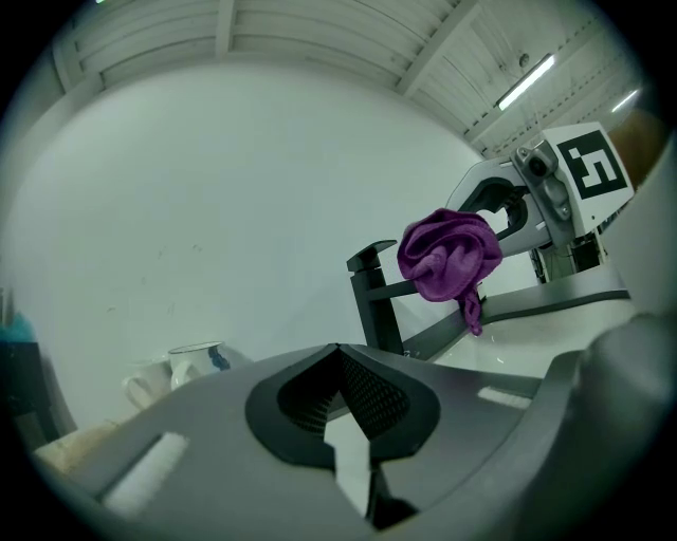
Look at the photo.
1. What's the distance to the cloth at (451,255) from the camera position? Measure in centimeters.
11.0
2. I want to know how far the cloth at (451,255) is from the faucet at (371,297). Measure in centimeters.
13.7
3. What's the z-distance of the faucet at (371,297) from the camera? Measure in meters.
0.230
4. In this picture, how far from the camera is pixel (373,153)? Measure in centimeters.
46.2
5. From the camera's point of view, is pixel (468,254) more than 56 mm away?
yes
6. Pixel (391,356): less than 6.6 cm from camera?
no
